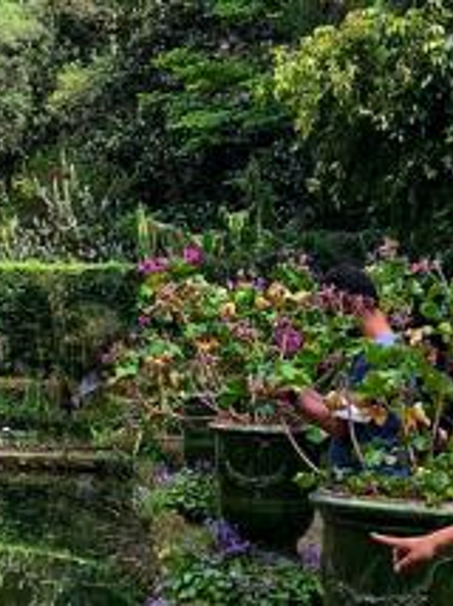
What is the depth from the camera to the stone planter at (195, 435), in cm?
859.8
